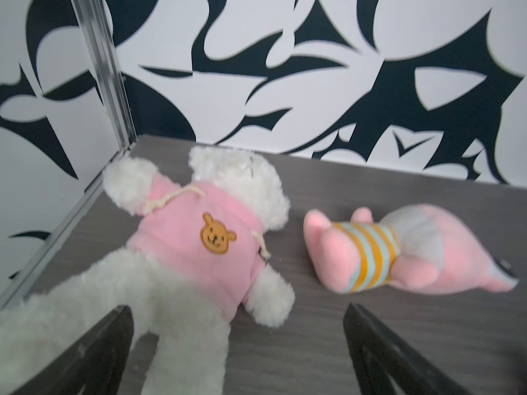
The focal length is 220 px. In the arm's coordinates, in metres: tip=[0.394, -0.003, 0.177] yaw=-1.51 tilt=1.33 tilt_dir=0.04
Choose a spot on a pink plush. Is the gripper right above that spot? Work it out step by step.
Pink plush: pixel (420, 253)
Where the gripper would land: (222, 384)
Gap right in the image ≈ 0.198 m
Gap up in the image ≈ 0.097 m
Image right, in the arm's axes = (cos(yaw), sin(yaw)) = (cos(-1.51), sin(-1.51)) = (0.061, -0.998)
Image up, in the arm's axes = (-sin(yaw), cos(yaw)) = (0.998, 0.061)
Move = gap right * image right + gap up * image up = 0.198 * (0.061, -0.998) + 0.097 * (0.998, 0.061) = (0.109, -0.192) m
Goal = tip + move = (0.394, -0.003) + (0.109, -0.192) = (0.503, -0.195) m
Length of the move = sqrt(0.109^2 + (-0.192)^2) = 0.221 m
Lined up (within 0.02 m)? 0.221 >= 0.02, so no
